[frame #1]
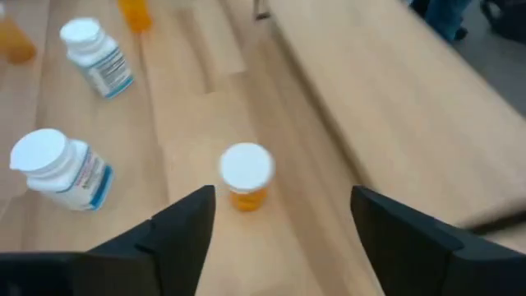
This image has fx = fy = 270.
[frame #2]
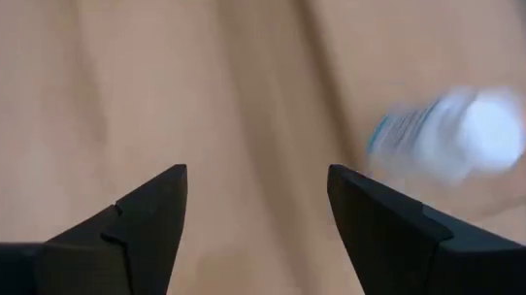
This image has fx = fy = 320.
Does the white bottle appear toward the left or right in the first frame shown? Left.
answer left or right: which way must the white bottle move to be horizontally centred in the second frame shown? Left.
